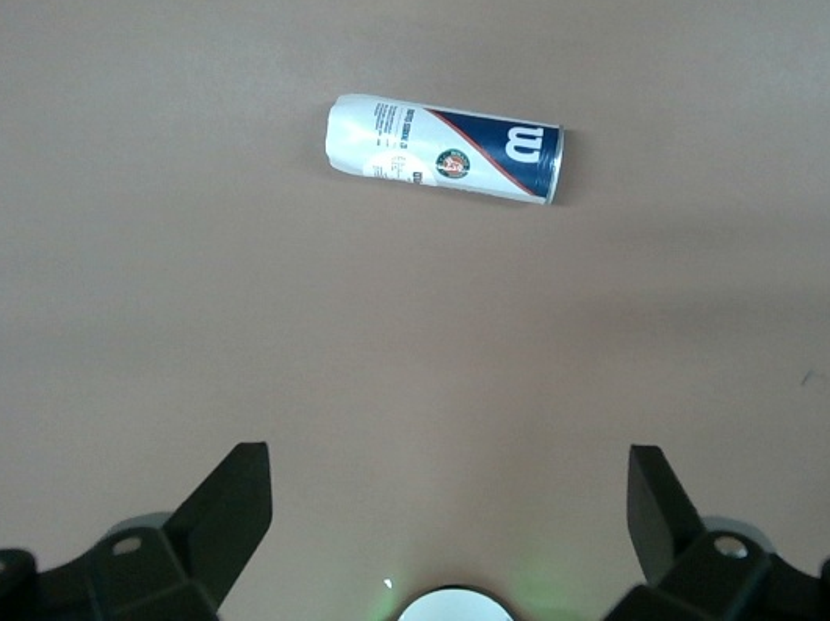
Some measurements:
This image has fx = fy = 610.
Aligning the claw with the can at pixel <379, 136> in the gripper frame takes 3 in to the left and 5 in up.
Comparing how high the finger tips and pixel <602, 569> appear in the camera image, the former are higher.
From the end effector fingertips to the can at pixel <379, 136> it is 16 in.
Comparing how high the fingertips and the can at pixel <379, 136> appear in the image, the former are lower.
